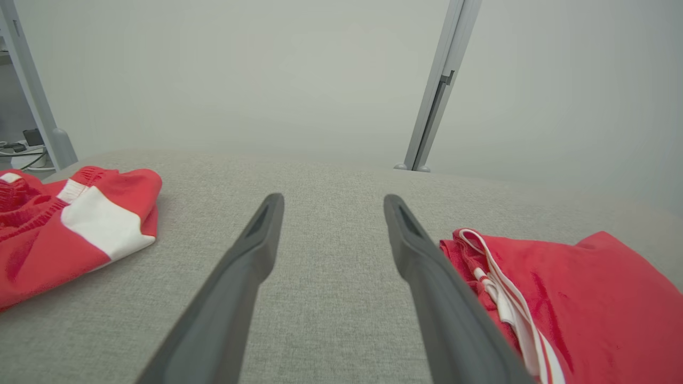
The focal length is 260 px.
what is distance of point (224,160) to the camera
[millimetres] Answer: Close to 402 millimetres.
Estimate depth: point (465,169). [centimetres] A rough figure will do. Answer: Roughly 76 centimetres from the viewpoint.
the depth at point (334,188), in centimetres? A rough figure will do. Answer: The camera is 35 centimetres from point (334,188).
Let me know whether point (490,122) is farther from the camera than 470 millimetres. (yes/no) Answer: yes
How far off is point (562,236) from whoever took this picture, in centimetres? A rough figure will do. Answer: Its depth is about 32 centimetres.
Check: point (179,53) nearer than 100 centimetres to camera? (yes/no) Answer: yes
